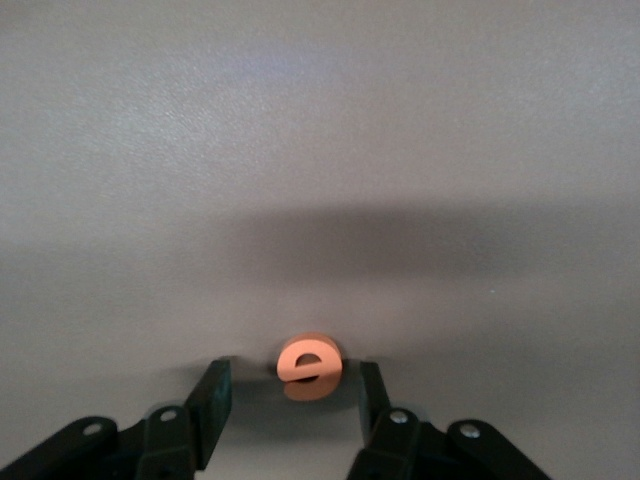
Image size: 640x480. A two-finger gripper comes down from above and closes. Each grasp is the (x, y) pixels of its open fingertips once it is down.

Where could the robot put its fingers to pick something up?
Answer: [[250, 362], [365, 361]]

